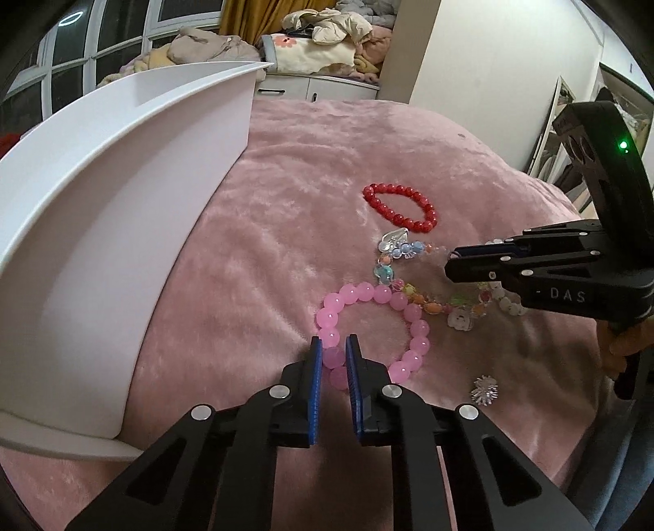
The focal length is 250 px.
<question>From the camera, how far is the white tray at column 123, row 184? No need to be exact.</question>
<answer>6 centimetres.</answer>
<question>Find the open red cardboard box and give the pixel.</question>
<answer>Not in this picture.</answer>
<question>Find a small silver brooch. Give the pixel, then the depth in centimetres.</question>
<answer>column 484, row 390, 12 centimetres</answer>
<question>What is the depth value of the spot at pixel column 319, row 348? No need to be exact.</question>
<answer>11 centimetres.</answer>
<question>How far off is the spot at pixel column 274, row 430 from the pink plush blanket at column 311, row 229? No need to be exact.</question>
<answer>14 centimetres.</answer>
